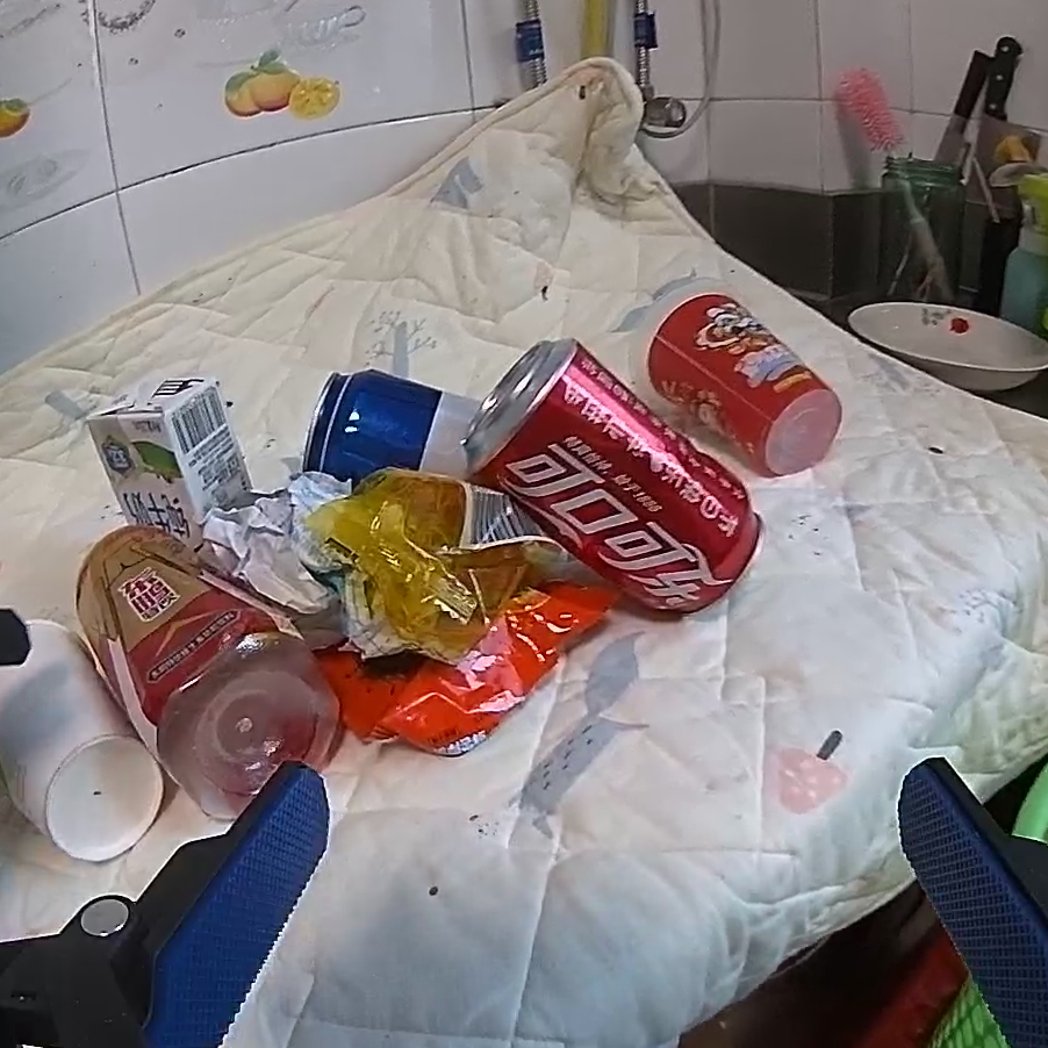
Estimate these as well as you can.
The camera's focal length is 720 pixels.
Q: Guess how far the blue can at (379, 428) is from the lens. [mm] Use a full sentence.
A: The distance from the camera to the blue can at (379, 428) is 286 mm.
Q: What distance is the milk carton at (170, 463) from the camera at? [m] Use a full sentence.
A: Along the camera's viewing axis, the milk carton at (170, 463) is 0.276 m out.
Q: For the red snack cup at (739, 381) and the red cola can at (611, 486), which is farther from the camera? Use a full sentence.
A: Between the red snack cup at (739, 381) and the red cola can at (611, 486), the more distant from the lens is the red snack cup.
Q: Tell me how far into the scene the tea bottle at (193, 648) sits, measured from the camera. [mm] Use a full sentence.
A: The depth of the tea bottle at (193, 648) is 199 mm.
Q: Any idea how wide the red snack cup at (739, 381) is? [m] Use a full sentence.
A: The width across the red snack cup at (739, 381) works out to 0.067 m.
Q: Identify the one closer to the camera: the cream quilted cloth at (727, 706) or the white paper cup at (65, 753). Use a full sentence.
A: Checking the cream quilted cloth at (727, 706) against the white paper cup at (65, 753), the one with less depth is the white paper cup.
